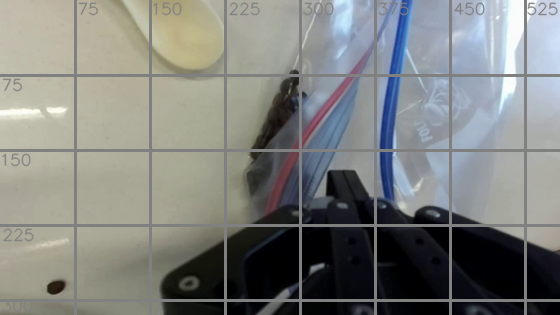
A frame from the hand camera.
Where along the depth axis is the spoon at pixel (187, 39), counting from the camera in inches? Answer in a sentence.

The spoon at pixel (187, 39) lies at roughly 6.7 inches from the camera.

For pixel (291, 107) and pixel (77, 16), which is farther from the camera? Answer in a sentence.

Of pixel (291, 107) and pixel (77, 16), the one with the larger depth is pixel (291, 107).

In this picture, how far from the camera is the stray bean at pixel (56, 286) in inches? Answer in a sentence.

From where the picture was taken, the stray bean at pixel (56, 286) is about 7.0 inches away.

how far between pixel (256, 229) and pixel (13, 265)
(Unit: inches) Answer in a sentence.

The segment joining pixel (256, 229) and pixel (13, 265) has a length of 5.7 inches.

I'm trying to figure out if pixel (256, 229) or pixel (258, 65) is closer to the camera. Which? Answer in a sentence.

Of pixel (258, 65) and pixel (256, 229), the one nearer the lens is pixel (256, 229).

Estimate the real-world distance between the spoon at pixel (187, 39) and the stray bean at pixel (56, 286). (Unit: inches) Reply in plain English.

Straight-line distance, the spoon at pixel (187, 39) to the stray bean at pixel (56, 286): 6.0 inches.

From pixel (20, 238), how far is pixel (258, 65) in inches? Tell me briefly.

distance from pixel (20, 238) to pixel (258, 65) is roughly 6.3 inches

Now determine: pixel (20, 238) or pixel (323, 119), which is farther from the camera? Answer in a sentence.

Of pixel (20, 238) and pixel (323, 119), the camera is farther from pixel (323, 119).

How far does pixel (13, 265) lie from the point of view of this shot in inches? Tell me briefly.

The z-distance from the camera to pixel (13, 265) is 6.5 inches.

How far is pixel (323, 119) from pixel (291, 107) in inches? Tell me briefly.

distance from pixel (323, 119) to pixel (291, 107) is roughly 0.9 inches

